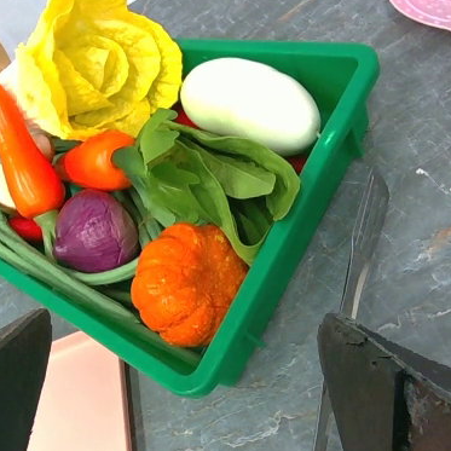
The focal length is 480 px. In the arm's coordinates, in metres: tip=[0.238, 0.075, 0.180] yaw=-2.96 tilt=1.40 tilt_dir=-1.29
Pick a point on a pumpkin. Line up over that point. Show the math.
Pumpkin: pixel (189, 276)
Going straight down, the gripper lands at: (325, 413)
Offset right in the image ≈ -0.051 m
Offset up in the image ≈ 0.072 m
Image right, in the arm's axes = (cos(yaw), sin(yaw)) = (cos(-2.96), sin(-2.96)) = (-0.984, -0.181)
Image up, in the arm's axes = (-sin(yaw), cos(yaw)) = (0.181, -0.984)
Move = offset right × image right + offset up × image up = -0.051 × (-0.984, -0.181) + 0.072 × (0.181, -0.984) = (0.063, -0.062) m
Target = tip + move = (0.238, 0.075) + (0.063, -0.062) = (0.301, 0.013) m
Length of the move = √(0.063² + (-0.062)²) = 0.088 m
Lined up to begin with (within 0.02 m)? 0.088 ≥ 0.02, so no
